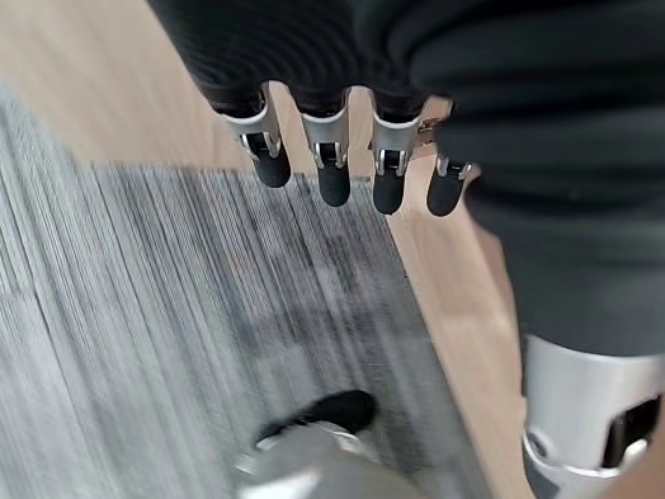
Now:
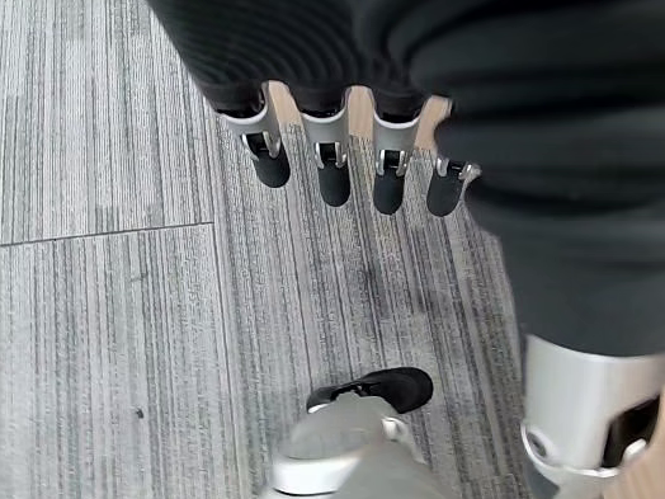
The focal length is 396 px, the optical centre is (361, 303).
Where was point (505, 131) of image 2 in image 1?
on the gripper
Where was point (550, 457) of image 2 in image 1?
on the gripper
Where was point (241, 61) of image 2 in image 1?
on the gripper
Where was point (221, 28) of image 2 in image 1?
on the gripper
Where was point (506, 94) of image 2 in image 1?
on the gripper
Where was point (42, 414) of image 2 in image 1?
out of view
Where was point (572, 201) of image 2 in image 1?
on the gripper
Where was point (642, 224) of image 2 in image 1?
on the gripper
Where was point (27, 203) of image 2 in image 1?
out of view
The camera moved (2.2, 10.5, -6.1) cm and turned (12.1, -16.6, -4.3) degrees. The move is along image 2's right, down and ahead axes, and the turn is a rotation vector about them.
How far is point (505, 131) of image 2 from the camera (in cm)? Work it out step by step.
Same point in image 1: it moves with the camera, so can't triangulate
Depth by eye ≈ 5.6 cm
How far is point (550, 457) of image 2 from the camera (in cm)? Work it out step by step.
Same point in image 1: it moves with the camera, so can't triangulate
Depth by eye ≈ 8.3 cm
